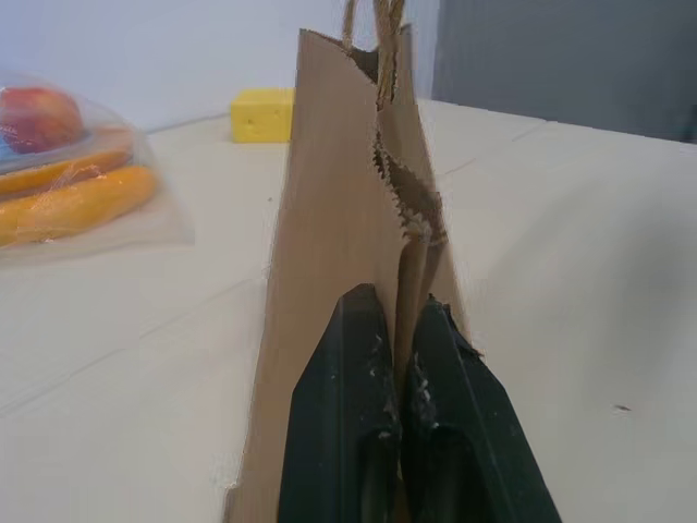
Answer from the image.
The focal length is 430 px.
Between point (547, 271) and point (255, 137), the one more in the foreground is point (547, 271).
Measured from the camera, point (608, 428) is 8 in away.
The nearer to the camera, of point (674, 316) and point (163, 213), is point (674, 316).
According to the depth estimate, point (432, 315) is 3 in from the camera.
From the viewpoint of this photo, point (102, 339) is 10 in away.
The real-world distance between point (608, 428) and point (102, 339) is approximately 11 in.
